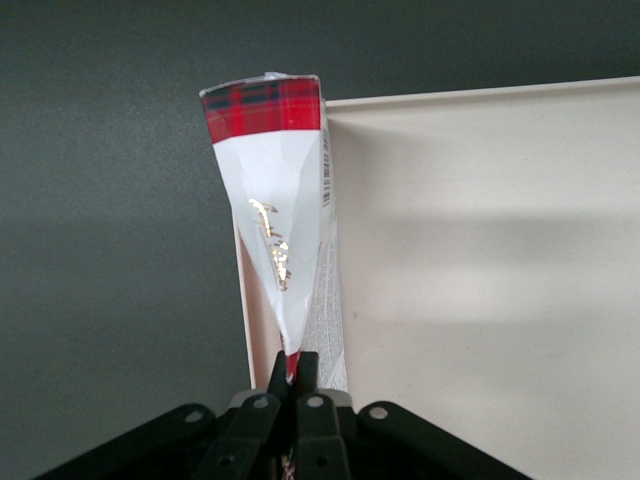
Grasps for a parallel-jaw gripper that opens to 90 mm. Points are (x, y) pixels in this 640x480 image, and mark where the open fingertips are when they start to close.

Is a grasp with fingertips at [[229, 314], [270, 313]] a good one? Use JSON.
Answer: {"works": true}

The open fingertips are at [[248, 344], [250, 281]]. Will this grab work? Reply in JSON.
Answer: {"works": false, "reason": "slips"}

